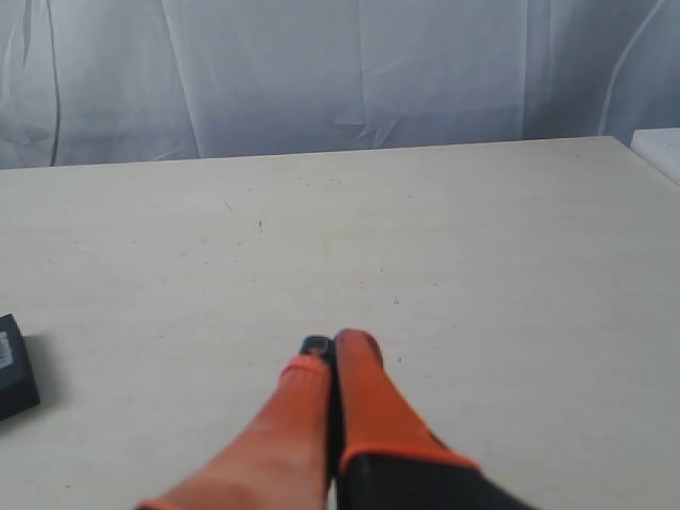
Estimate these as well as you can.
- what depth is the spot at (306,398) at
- 8.7 centimetres
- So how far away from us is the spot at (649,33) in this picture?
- 66.2 centimetres
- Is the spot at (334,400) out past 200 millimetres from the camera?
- nope
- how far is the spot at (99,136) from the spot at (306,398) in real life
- 74.8 centimetres
